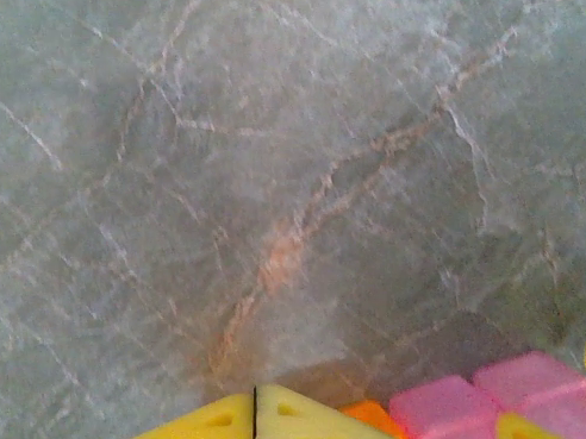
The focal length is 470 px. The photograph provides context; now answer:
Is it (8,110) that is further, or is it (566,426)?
(566,426)

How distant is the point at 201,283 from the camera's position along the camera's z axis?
12.3 cm

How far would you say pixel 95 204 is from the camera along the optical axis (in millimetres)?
111

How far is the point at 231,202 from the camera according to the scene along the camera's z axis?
0.395 ft

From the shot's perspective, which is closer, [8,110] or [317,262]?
[8,110]

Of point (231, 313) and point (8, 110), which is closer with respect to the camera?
point (8, 110)

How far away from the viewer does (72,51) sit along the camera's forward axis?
0.103m

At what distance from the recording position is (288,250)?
0.127 metres

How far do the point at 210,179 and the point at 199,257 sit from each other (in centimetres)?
2.1

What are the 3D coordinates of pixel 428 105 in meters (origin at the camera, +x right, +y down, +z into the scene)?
(0.036, -0.030, 0.130)

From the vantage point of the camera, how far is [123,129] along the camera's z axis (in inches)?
4.32

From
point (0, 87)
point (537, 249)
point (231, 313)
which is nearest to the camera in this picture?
point (0, 87)

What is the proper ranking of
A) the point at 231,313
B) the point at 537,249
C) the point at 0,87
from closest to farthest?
the point at 0,87 < the point at 231,313 < the point at 537,249

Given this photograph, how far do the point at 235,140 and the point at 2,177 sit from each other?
5.6cm

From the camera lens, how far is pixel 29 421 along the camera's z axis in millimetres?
117

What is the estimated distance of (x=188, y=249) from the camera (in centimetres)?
12.0

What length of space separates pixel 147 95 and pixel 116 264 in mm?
43

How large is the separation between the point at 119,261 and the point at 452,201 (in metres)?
0.093

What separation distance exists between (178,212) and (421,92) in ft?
0.234

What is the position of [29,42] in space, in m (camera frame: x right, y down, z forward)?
(-0.059, -0.040, 0.101)

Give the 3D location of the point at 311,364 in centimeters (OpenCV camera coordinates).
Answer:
(0.5, 4.3, 13.7)

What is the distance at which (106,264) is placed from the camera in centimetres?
11.5
